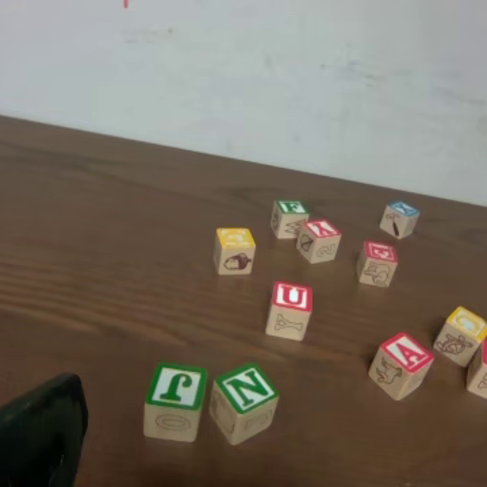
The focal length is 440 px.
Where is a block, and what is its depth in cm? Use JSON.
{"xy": [176, 391], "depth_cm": 24.7}
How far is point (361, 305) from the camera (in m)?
0.395
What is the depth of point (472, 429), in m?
0.304
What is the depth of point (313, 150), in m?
0.600
